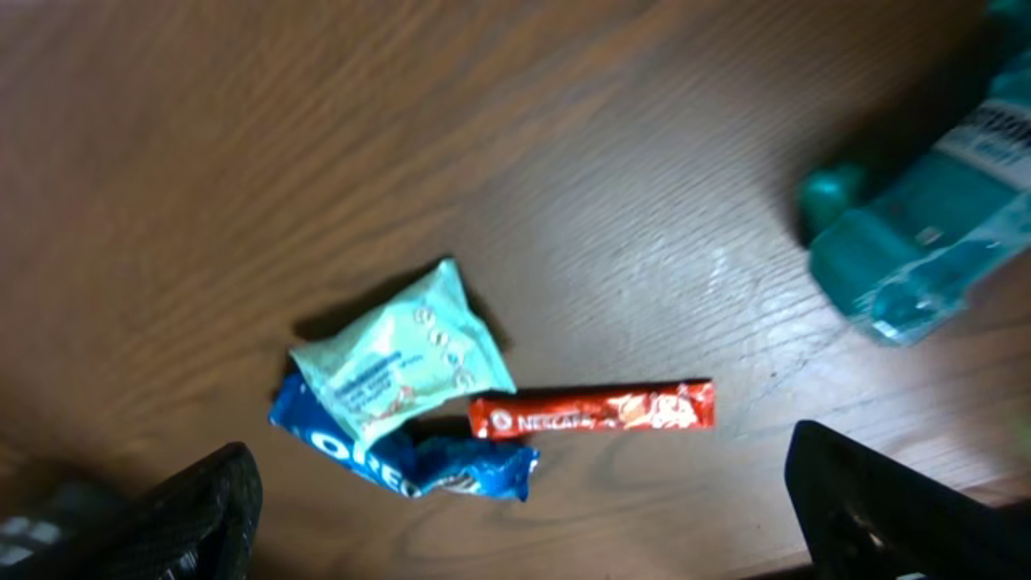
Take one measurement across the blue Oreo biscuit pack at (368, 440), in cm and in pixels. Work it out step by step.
Real size ≈ 18.8 cm
Edges: (272, 410), (527, 490)
Size in the image = √((527 − 272)² + (490 − 410)²) = 267 px
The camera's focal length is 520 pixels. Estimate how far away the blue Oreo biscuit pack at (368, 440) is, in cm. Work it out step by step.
Distance from the camera = focal length × real size / size in the image = 520 × 18.8 / 267 = 36.6 cm
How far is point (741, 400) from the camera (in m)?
0.324
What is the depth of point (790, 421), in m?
0.327
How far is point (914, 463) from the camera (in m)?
0.332
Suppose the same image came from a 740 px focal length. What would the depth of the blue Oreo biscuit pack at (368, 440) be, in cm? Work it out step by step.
Distance from the camera = focal length × real size / size in the image = 740 × 18.8 / 267 = 52.1 cm
